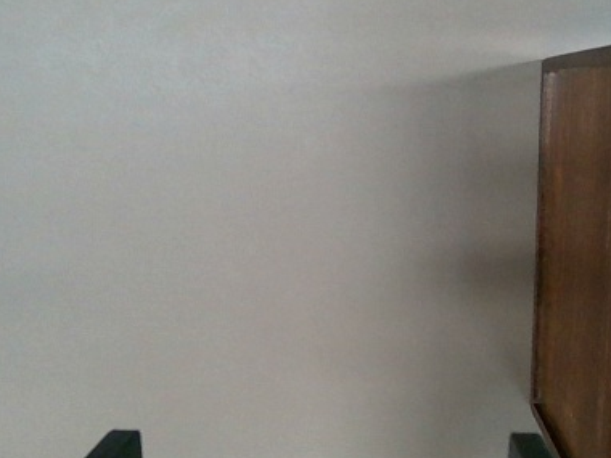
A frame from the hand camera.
the spot at (483, 251) z-depth ... 594 millimetres
the spot at (108, 373)-the spot at (312, 18) closer to camera ... the spot at (312, 18)
camera proximity the spot at (32, 396) vs the spot at (116, 13) ... the spot at (116, 13)
est. distance the spot at (483, 251) to the spot at (108, 373) ... 404 millimetres
sensor-to-spot at (74, 359) distance ... 667 millimetres
depth to the spot at (250, 161) ... 603 millimetres
